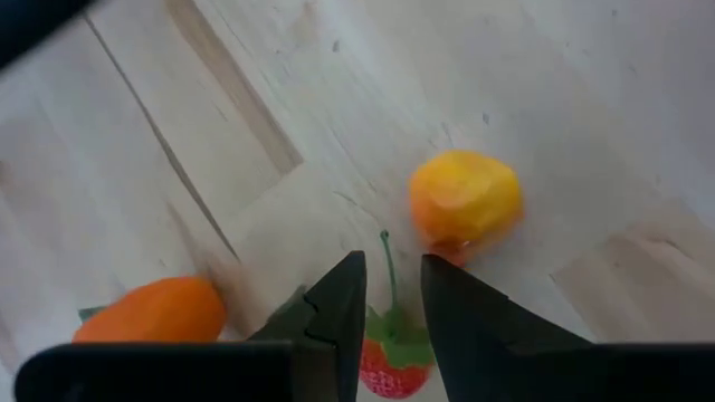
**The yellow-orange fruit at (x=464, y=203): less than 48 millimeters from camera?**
No

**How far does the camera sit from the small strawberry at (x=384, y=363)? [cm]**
About 11.3 centimeters

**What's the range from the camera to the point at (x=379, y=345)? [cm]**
About 11.5 centimeters

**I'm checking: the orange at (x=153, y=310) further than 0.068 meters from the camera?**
Yes

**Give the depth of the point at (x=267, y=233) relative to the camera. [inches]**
About 5.3 inches

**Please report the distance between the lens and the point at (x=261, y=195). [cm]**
About 13.6 centimeters

